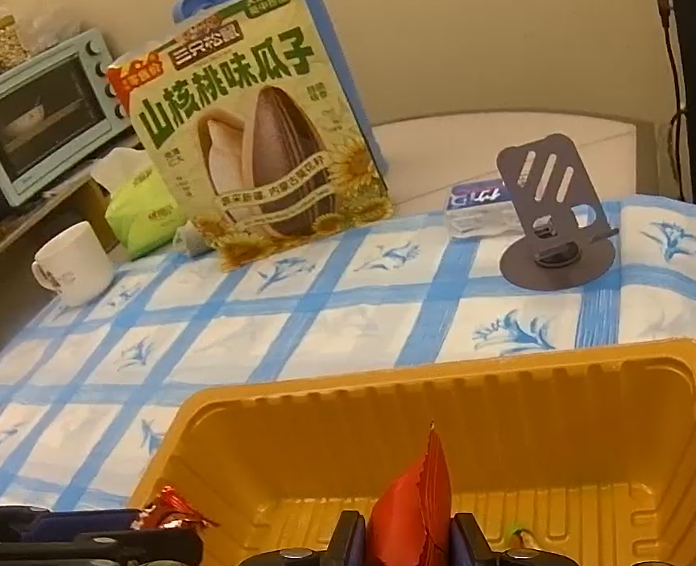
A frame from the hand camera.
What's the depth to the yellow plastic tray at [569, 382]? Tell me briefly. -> About 25.3 cm.
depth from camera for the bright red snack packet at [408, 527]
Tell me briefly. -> About 12.1 cm from the camera.
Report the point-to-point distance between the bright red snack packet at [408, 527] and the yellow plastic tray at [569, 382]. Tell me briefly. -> About 15.8 cm apart.
